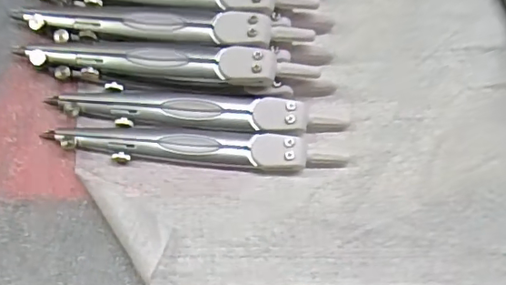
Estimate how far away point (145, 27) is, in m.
0.229
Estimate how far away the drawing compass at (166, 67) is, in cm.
23.4
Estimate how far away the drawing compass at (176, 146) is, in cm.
23.3
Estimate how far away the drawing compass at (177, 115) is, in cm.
23.6
